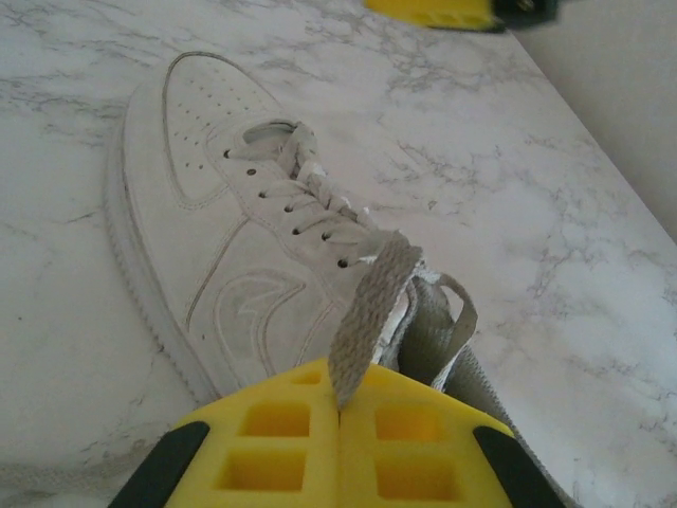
Q: Tell me which of the sneaker located at 227,222 and the point at 368,201 sits nearer to the lens.
A: The sneaker located at 227,222.
Q: please estimate depth for the point at 647,308
A: Approximately 42.4 cm.
Q: How long would a straight line from the sneaker located at 227,222 to the point at 647,308 be?
A: Approximately 45.3 cm.
Q: I'm trying to tell which is farther from the camera, the point at 234,403 or the point at 460,187.
A: The point at 460,187.
Q: Please report the distance between the lens and the point at 97,332.
A: Approximately 17.5 cm.
Q: Between the point at 55,356 and the point at 145,48, which is further from where the shot was taken?
A: The point at 145,48.
Q: what's the real distance the point at 55,356 to the point at 368,201
A: Approximately 20.5 cm.
Q: distance the point at 97,332 and the point at 234,403
A: Approximately 13.4 cm.
